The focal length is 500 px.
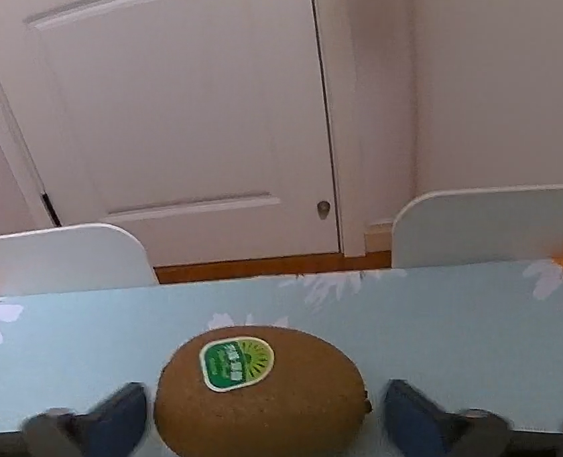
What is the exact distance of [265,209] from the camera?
4.157ft

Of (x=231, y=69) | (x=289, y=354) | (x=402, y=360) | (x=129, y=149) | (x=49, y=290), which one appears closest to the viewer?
(x=289, y=354)

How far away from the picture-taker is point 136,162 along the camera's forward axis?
3.883ft

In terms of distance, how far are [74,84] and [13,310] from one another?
0.976 m

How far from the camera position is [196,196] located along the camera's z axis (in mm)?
1247

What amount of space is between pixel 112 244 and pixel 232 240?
1.133m

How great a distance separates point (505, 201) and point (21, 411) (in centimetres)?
21.3

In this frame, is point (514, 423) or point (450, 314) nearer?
point (514, 423)

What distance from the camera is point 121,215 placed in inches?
50.57

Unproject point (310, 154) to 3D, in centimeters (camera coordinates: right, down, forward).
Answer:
(6.8, -17.4, 116.3)

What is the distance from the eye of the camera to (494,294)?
18.7 centimetres

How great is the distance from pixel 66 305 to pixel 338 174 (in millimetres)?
1021

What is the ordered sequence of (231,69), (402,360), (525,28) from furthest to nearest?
(231,69)
(525,28)
(402,360)

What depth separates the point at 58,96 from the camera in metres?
1.067

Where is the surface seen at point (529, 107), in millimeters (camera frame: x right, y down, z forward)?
(243, -124, 440)

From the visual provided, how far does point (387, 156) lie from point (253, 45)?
1.338 ft

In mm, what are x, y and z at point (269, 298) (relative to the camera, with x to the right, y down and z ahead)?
(-5, 28, 202)

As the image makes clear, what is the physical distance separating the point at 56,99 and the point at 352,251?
2.790 feet

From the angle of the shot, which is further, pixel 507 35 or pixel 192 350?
pixel 507 35

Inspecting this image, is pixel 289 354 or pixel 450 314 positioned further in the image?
pixel 450 314

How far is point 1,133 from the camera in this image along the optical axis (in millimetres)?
1109

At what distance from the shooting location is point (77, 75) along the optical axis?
103.8cm

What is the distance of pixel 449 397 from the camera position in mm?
157
